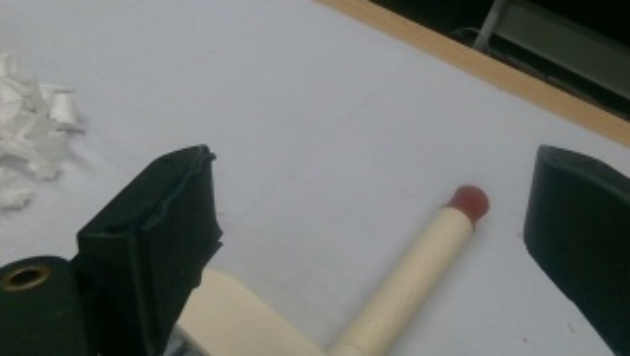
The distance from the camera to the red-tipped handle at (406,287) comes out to 22.4 centimeters.
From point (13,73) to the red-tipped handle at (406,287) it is 22.6 centimeters.
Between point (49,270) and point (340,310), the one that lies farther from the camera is point (340,310).
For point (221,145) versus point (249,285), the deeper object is point (221,145).
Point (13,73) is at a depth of 24.0 centimeters.
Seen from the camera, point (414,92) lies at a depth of 37.0 centimeters.
